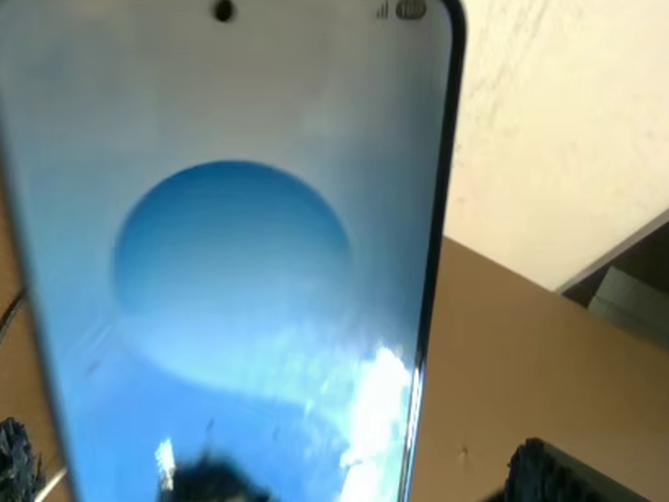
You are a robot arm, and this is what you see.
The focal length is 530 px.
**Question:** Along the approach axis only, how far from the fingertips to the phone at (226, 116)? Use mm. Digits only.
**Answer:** 15

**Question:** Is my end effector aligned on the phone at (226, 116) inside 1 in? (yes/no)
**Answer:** no

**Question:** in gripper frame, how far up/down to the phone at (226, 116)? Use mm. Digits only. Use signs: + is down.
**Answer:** -59

